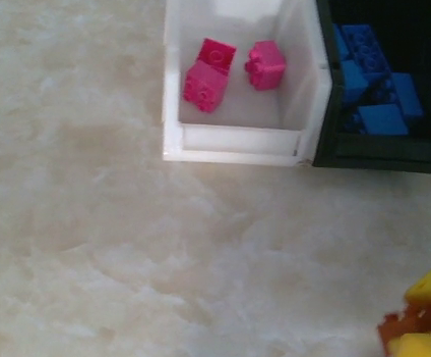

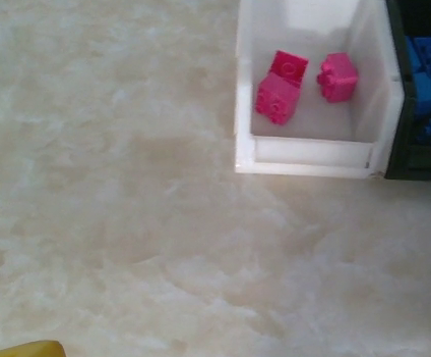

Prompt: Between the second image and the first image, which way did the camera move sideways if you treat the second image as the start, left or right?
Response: right

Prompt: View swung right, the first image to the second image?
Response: no

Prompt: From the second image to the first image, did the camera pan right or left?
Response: right

